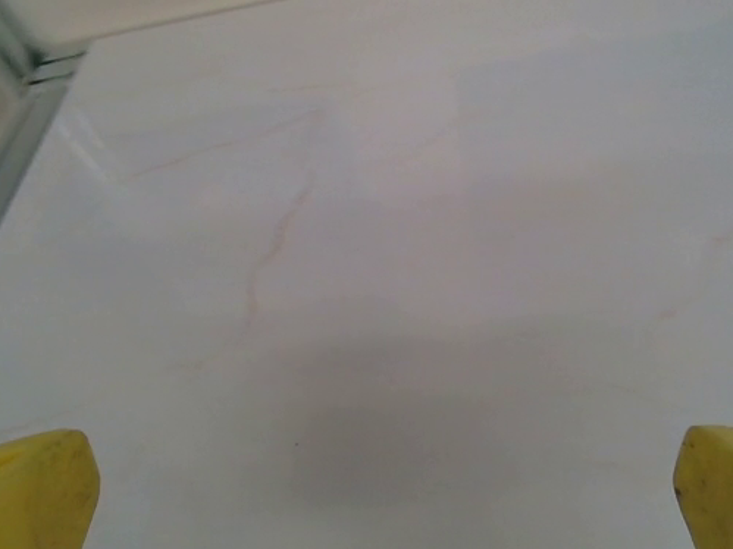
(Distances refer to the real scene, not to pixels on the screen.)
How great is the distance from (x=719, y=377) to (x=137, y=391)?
0.249m

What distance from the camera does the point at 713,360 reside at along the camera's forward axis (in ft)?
0.736

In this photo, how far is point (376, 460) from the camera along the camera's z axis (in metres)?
0.231

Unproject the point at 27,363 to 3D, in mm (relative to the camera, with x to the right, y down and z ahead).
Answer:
(-174, 45, 299)

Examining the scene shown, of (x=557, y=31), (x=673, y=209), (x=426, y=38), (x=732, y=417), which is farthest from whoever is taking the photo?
(x=426, y=38)

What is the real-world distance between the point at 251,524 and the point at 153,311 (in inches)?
4.93

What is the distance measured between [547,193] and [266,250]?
149mm

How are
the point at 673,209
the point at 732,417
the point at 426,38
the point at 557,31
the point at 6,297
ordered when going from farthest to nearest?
the point at 426,38 > the point at 557,31 > the point at 6,297 > the point at 673,209 > the point at 732,417

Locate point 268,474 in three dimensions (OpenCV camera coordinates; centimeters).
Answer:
(-4.0, 8.1, 23.7)

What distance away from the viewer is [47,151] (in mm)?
409

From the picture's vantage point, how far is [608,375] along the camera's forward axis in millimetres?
230

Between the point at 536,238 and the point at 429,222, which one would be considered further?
the point at 429,222

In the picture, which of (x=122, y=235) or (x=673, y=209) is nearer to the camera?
(x=673, y=209)

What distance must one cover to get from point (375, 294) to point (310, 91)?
0.576ft

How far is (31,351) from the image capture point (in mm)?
303

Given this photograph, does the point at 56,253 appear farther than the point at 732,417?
Yes

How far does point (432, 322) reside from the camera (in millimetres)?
262

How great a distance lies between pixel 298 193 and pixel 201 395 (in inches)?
4.91

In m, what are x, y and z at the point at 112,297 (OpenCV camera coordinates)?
(-0.137, 0.012, 0.313)

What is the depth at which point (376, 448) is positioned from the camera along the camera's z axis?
234mm

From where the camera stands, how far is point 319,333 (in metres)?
0.271

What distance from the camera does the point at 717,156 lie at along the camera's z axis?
11.01 inches

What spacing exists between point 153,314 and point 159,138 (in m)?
0.147
